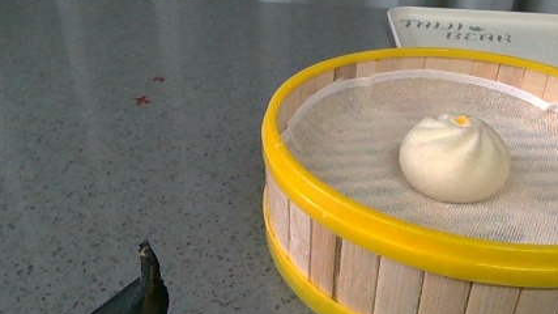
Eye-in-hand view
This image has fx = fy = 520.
From which side should air be blown at the cream-white bun to move it toward the photo's middle, right or left? Format: JSON -> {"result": "right"}
Would the cream-white bun get closer to the centre if the camera's view shifted right? Format: JSON -> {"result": "yes"}
